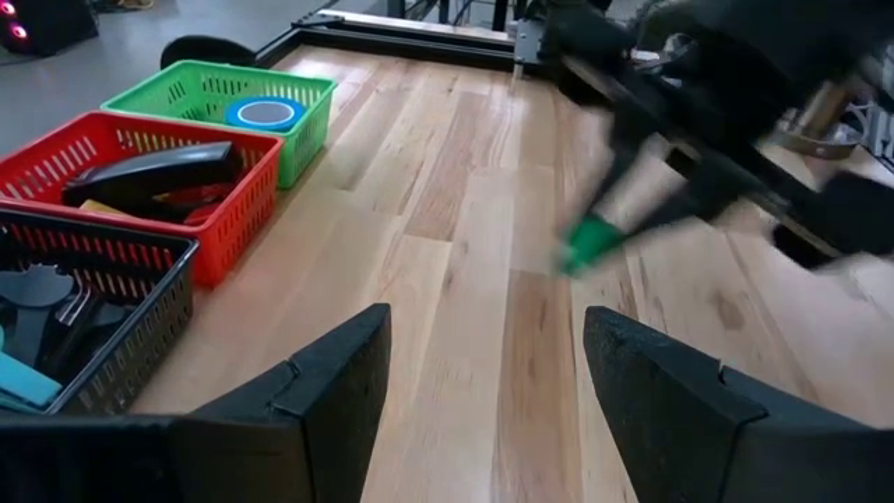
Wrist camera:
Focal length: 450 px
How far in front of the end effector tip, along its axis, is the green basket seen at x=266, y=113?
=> around 11.3 in
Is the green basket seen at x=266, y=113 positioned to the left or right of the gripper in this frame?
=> left
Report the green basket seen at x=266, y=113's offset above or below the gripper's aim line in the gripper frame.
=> up 1.6 in
